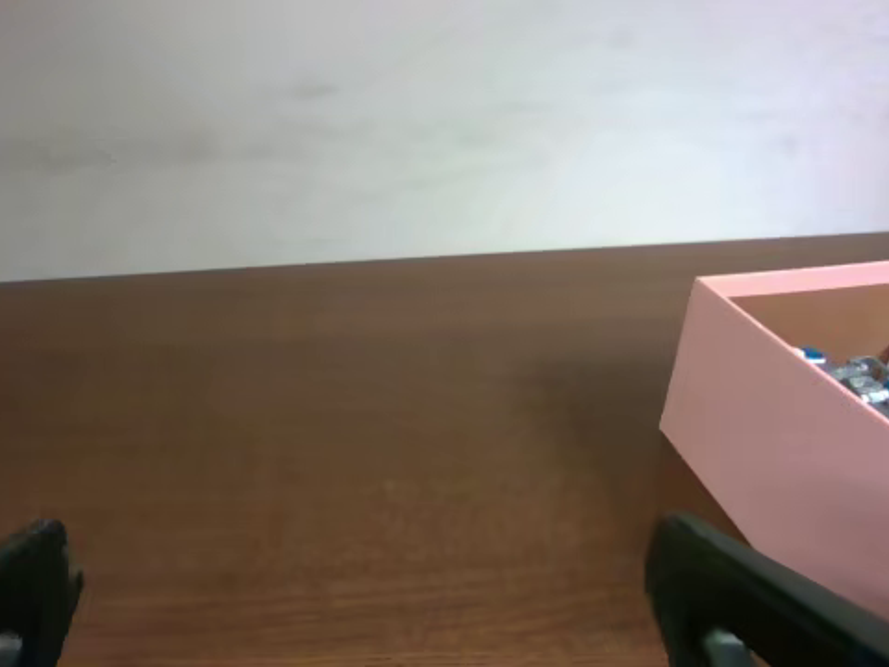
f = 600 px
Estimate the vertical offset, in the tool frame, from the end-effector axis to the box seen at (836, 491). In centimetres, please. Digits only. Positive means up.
-9.2
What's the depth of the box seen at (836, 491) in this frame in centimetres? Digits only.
24.2
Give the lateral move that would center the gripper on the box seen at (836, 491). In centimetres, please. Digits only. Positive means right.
19.1
